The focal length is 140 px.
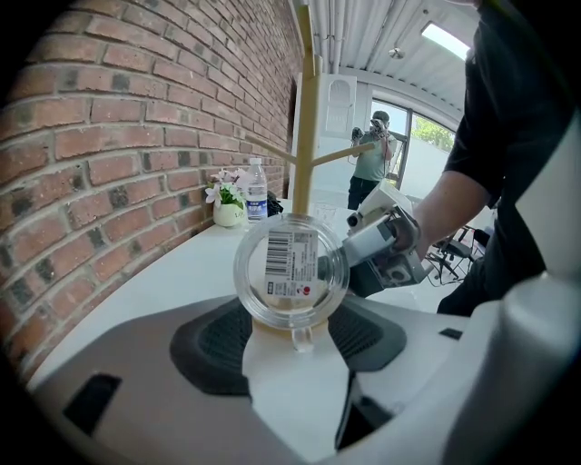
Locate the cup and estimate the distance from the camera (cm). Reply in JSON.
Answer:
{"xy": [291, 278], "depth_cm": 6.9}

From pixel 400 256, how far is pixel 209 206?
540mm

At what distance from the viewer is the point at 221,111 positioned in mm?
371

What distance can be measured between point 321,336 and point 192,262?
30.6 cm

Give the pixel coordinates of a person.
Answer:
(370,163)

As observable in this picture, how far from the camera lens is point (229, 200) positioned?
0.414 meters

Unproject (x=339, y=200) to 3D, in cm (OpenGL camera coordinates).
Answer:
(53.0, 30.8, -140.1)

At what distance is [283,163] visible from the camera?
126.4cm

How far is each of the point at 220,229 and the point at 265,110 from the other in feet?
2.525

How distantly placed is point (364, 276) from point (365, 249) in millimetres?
82

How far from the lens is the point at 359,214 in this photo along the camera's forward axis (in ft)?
0.683

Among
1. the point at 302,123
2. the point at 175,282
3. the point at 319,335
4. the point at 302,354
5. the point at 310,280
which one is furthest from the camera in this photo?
the point at 175,282

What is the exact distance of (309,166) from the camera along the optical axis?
5.43 inches

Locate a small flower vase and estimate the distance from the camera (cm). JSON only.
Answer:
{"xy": [225, 209], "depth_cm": 42.3}

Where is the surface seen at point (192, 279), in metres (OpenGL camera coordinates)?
(-0.202, -0.103, -0.237)

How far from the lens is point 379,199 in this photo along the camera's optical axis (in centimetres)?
17.0

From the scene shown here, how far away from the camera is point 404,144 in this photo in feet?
6.745

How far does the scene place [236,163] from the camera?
55.6 centimetres

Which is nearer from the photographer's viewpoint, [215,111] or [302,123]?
[302,123]

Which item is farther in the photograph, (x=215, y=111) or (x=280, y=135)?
(x=280, y=135)
